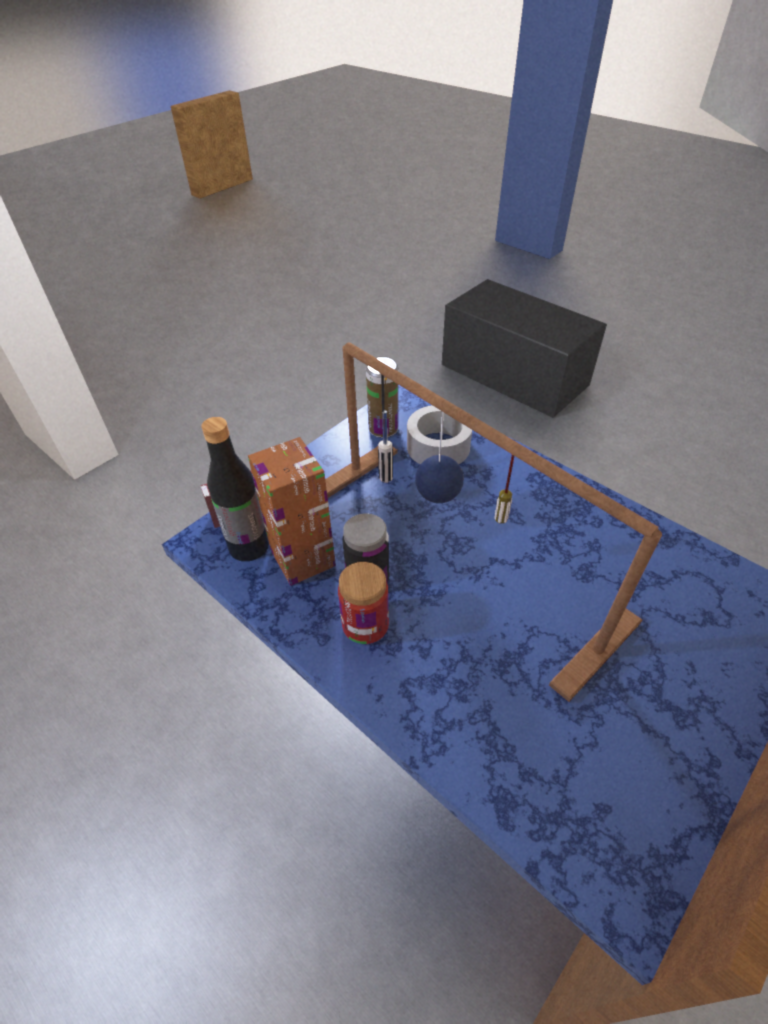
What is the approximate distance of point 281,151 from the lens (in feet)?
13.241

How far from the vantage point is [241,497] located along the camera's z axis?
79.0 cm

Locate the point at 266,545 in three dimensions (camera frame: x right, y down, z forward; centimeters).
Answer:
(-17.3, 4.9, 88.9)

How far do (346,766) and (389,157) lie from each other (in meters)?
3.871

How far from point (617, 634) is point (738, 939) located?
0.385 meters

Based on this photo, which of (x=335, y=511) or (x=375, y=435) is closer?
(x=335, y=511)

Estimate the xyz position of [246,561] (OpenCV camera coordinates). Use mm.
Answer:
(-201, 72, 881)

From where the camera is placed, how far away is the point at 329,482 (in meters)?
0.972

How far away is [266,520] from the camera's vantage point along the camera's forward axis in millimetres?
819

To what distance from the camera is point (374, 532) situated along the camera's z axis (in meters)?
0.773

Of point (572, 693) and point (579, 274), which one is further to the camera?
point (579, 274)

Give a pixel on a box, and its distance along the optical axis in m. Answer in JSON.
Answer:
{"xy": [294, 508], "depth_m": 0.750}

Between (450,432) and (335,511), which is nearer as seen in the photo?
(335,511)

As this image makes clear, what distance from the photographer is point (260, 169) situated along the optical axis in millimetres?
3810

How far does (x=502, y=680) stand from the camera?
0.748 meters

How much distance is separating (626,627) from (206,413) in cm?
173.1

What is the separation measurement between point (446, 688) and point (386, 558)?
182 mm

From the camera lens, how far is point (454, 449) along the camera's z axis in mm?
982
